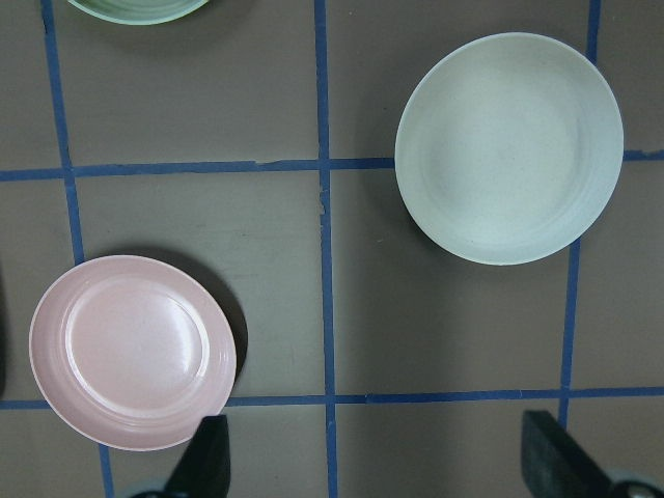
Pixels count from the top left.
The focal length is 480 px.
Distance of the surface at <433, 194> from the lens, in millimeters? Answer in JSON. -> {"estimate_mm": 448}
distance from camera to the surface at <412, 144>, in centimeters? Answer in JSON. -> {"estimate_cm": 43.5}
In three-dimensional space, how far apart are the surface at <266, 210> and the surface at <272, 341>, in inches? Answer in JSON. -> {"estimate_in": 5.3}
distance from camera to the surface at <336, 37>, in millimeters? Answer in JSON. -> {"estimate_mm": 433}
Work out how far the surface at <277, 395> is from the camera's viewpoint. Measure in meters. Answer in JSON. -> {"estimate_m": 0.501}
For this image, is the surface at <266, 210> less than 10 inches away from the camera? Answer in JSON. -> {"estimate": false}
